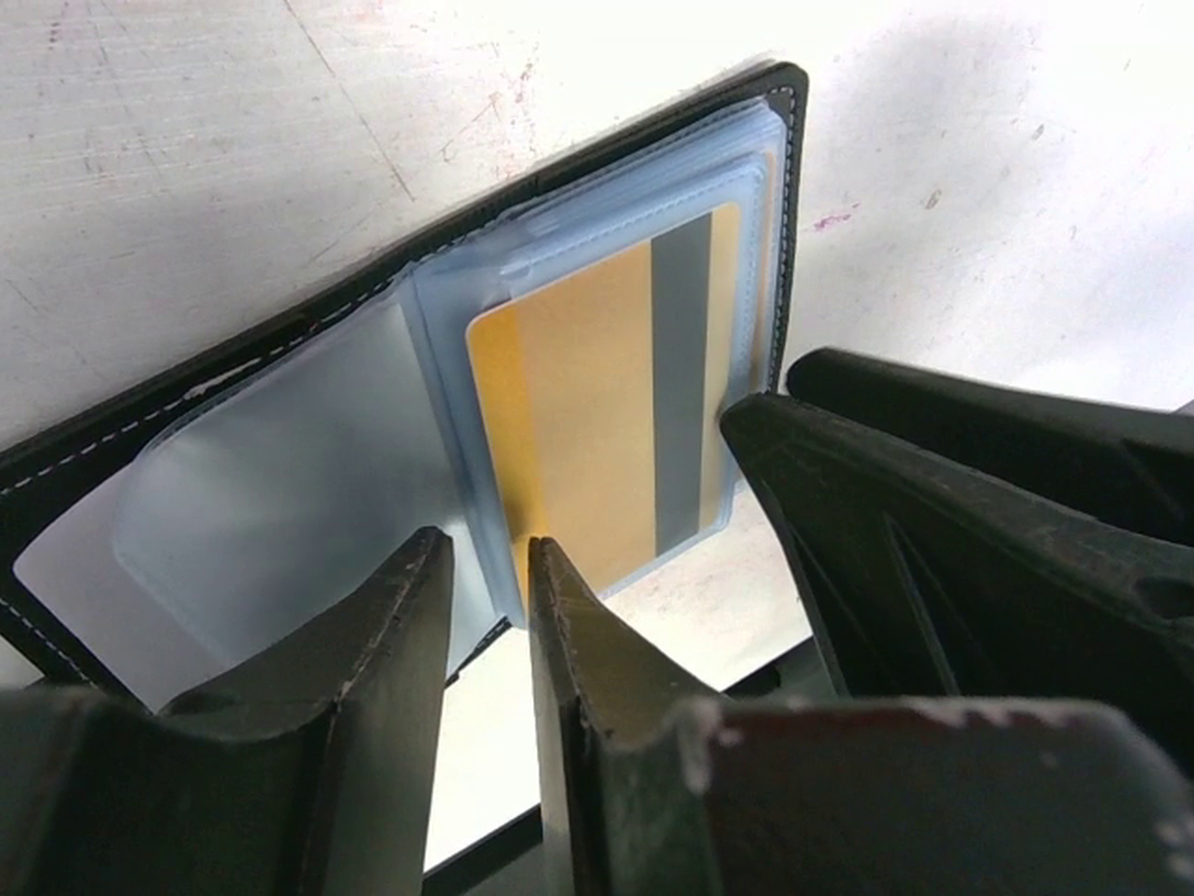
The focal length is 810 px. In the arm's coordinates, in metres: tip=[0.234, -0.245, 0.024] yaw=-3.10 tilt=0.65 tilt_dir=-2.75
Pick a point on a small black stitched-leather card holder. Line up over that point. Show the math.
Small black stitched-leather card holder: at (482, 396)
Going straight down, the gripper lands at: (459, 520)
Offset right in the picture ≈ 0.002 m
Offset up in the picture ≈ 0.031 m
Picture right, in the arm's axes = (cos(yaw), sin(yaw)) = (cos(-3.10), sin(-3.10)) = (-0.999, -0.042)
Picture up, in the arm's axes = (-sin(yaw), cos(yaw)) = (0.042, -0.999)
Move = offset right × picture right + offset up × picture up = 0.002 × (-0.999, -0.042) + 0.031 × (0.042, -0.999) = (-0.001, -0.031) m
Target = tip + move = (0.234, -0.245) + (-0.001, -0.031) = (0.233, -0.276) m
Distance to move = √((-0.001)² + (-0.031)²) = 0.031 m
Lined up before moving (within 0.02 m)? 0.031 ≥ 0.02, so no
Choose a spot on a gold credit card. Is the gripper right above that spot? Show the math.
Gold credit card: at (603, 353)
Going straight down, the gripper lands at: (459, 520)
Offset right in the picture ≈ 0.025 m
Offset up in the picture ≈ 0.032 m
Picture right, in the arm's axes = (cos(yaw), sin(yaw)) = (cos(-3.10), sin(-3.10)) = (-0.999, -0.042)
Picture up, in the arm's axes = (-sin(yaw), cos(yaw)) = (0.042, -0.999)
Move = offset right × picture right + offset up × picture up = 0.025 × (-0.999, -0.042) + 0.032 × (0.042, -0.999) = (-0.024, -0.033) m
Target = tip + move = (0.234, -0.245) + (-0.024, -0.033) = (0.210, -0.278) m
Distance to move = √((-0.024)² + (-0.033)²) = 0.041 m
Lined up (within 0.02 m)? 0.041 ≥ 0.02, so no
